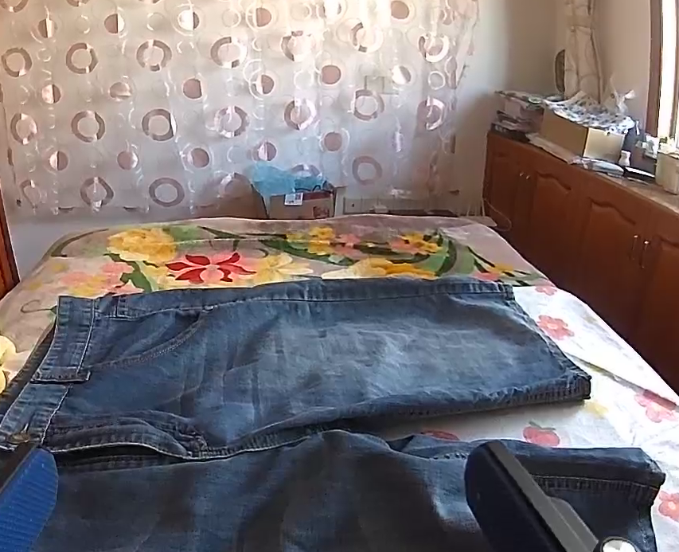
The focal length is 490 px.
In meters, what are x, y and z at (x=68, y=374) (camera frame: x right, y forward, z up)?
(-0.250, 0.399, -0.090)

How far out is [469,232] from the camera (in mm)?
1688

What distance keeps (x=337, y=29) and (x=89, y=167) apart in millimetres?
1302

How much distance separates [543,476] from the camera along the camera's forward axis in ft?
1.018

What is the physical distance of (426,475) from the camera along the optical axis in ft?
0.920

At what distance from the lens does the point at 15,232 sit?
79.86 inches

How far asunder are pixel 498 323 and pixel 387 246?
0.974 m

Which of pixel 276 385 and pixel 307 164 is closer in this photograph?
pixel 276 385

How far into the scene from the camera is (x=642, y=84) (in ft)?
5.900

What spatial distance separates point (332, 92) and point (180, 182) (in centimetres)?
81.9

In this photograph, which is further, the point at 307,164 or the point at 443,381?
the point at 307,164

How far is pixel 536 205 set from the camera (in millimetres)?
2090

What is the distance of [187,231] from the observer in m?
1.490

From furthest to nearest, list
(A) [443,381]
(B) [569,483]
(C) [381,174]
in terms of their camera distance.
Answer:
(C) [381,174], (A) [443,381], (B) [569,483]

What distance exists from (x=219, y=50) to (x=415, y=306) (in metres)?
1.837

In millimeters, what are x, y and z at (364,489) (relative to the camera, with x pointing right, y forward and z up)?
(18, 286, -131)

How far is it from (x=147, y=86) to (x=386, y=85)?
1.090 m

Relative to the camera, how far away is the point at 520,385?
44.6 centimetres

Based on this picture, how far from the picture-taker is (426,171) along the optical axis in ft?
7.884

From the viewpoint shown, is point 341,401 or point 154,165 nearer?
point 341,401

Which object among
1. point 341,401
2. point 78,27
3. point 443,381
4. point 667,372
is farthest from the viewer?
point 78,27

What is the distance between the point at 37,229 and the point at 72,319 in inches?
77.60

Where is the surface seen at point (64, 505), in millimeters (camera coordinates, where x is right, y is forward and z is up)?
(-184, 271, -157)
